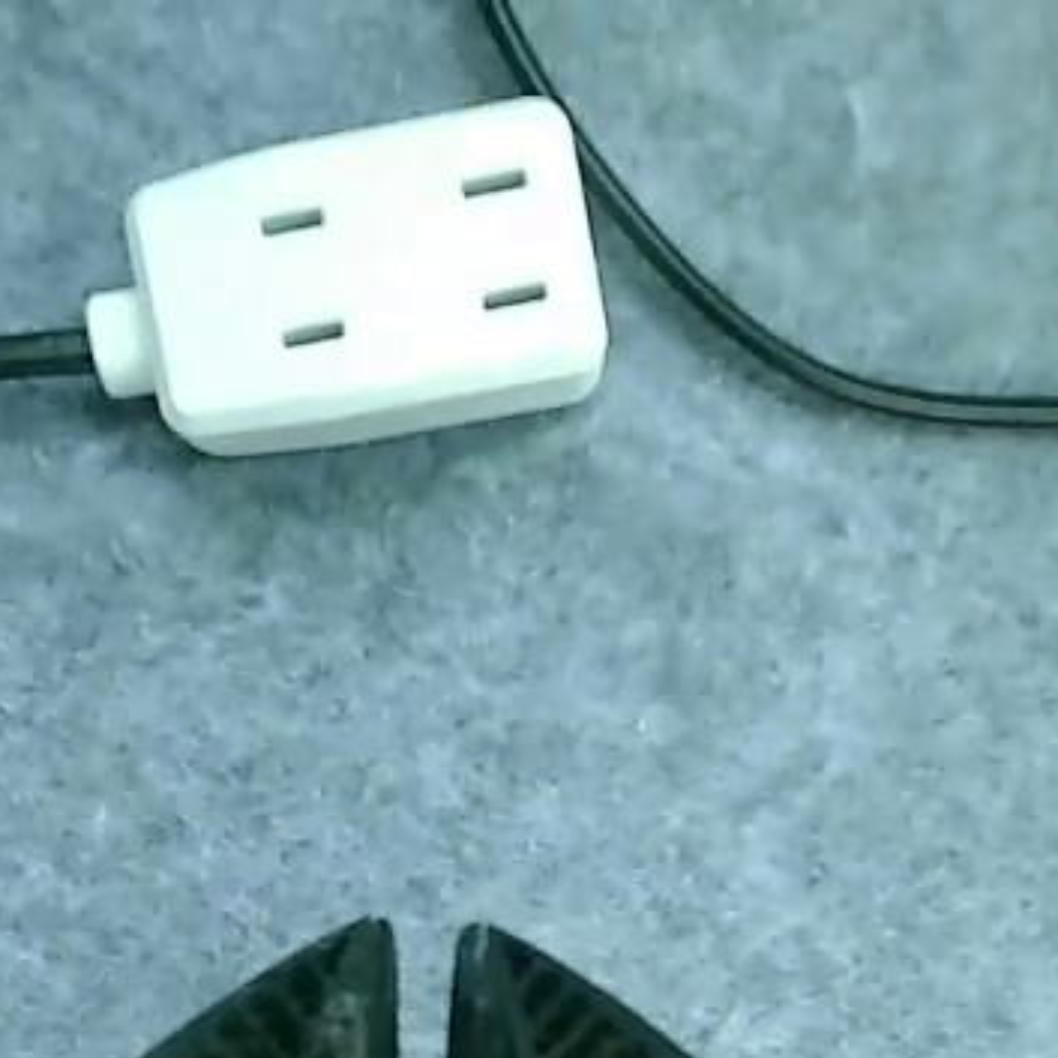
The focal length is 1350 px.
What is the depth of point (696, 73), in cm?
16.0
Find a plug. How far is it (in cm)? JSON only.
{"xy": [376, 283], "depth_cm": 14.3}
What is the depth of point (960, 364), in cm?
16.6
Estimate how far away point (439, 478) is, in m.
0.166
